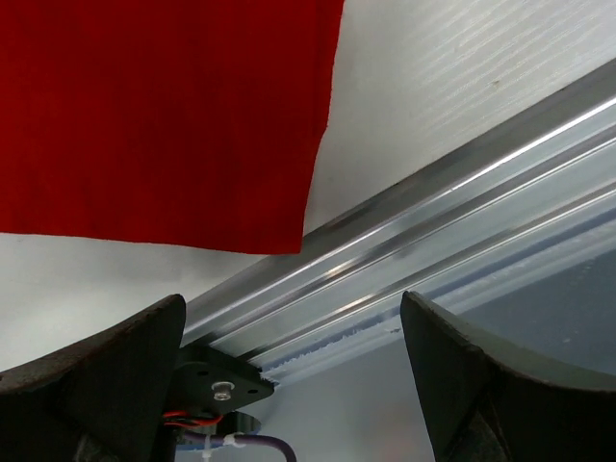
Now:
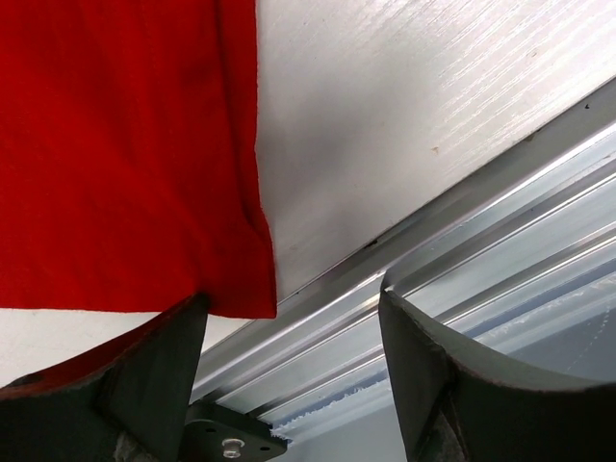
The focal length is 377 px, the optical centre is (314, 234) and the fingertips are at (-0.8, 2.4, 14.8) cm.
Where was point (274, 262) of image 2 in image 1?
[309, 193]
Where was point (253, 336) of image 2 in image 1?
[252, 281]
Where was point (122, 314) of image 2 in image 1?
[131, 243]
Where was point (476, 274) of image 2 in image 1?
[479, 226]
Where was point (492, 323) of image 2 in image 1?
[494, 267]
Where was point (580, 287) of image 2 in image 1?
[579, 234]
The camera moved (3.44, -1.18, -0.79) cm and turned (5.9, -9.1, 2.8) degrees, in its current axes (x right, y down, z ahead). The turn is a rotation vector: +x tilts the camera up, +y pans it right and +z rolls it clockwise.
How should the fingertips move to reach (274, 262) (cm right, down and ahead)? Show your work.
Same point in image 1: (309, 193)
Lens distortion: small
Without the rotation = (309, 193) rotated by (-5.9, 9.1, -2.8) degrees = (368, 231)
Parallax in x = 368 − 274 = 94 px
Pixels from centre = 368 − 314 = 54 px
Depth = (focal length × move right − pixels from centre × move ahead) ÷ parallax = (377 × 3.44 − 54 × (-0.79)) ÷ 94 = (1296.88 − (-42.66)) ÷ 94 = 1339.54 ÷ 94 = 14.3 cm
Right of the camera = (x − centre x) × depth ÷ focal length = (274 − 314) × 14.3 ÷ 377 = -1.5 cm
Down from the camera = (y − centre y) × depth ÷ focal length = (262 − 234) × 14.3 ÷ 377 = 1.1 cm
From the fingertips = (right, down, depth) − fingertips = (-1.5, 1.1, 14.3) − (-0.8, 2.4, 14.8) = (-0.7, -1.3, -0.5) cm
Would the fingertips close on that exact spot? maybe
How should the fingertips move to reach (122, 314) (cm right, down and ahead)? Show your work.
Same point in image 1: (131, 243)
Lens distortion: small
Without the rotation = (131, 243) rotated by (-5.9, 9.1, -2.8) degrees = (201, 287)
Parallax in x = 201 − 122 = 79 px
Pixels from centre = 201 − 314 = -113 px
Depth = (focal length × move right − pixels from centre × move ahead) ÷ parallax = (377 × 3.44 − (-113) × (-0.79)) ÷ 79 = (1296.88 − 89.27) ÷ 79 = 1207.61 ÷ 79 = 15.3 cm
Right of the camera = (x − centre x) × depth ÷ focal length = (122 − 314) × 15.3 ÷ 377 = -7.8 cm
Down from the camera = (y − centre y) × depth ÷ focal length = (314 − 234) × 15.3 ÷ 377 = 3.2 cm
From the fingertips = (right, down, depth) − fingertips = (-7.8, 3.2, 15.3) − (-0.8, 2.4, 14.8) = (-7.0, 0.8, 0.5) cm
Would the fingertips close on that exact spot? no
